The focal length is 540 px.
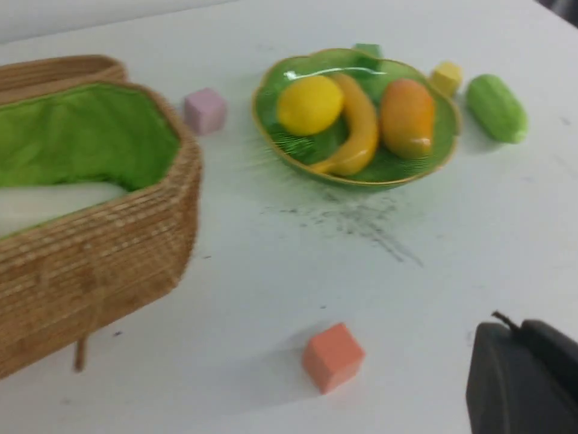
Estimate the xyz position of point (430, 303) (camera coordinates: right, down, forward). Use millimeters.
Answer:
(131, 80, 501)

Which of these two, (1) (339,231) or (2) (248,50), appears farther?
(2) (248,50)

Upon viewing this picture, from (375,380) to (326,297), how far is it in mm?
86

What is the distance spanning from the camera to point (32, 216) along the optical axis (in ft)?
1.510

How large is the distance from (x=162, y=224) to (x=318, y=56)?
35.8 cm

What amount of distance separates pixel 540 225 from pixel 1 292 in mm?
506

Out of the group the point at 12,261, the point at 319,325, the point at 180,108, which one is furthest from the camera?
the point at 180,108

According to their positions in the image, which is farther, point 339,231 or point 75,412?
point 339,231

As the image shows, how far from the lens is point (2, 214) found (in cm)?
45.7

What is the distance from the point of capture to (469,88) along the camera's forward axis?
687 mm

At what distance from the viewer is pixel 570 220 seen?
58.6cm

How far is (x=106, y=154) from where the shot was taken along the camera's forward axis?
0.515 meters

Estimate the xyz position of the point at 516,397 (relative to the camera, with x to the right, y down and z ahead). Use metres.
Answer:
(0.037, 0.029, 0.087)

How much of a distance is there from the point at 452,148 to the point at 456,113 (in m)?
0.049

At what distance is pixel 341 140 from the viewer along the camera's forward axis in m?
0.610

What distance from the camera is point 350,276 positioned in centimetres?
51.0

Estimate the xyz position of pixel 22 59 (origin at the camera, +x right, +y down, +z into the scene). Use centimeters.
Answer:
(-32.6, -19.3, 68.0)

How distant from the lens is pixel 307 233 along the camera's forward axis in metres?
0.538

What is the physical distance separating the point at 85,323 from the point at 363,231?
0.890 ft

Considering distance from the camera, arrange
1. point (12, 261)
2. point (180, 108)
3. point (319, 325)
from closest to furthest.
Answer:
1. point (12, 261)
2. point (319, 325)
3. point (180, 108)

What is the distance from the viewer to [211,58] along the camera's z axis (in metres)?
0.720

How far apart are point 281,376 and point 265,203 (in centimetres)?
18.6
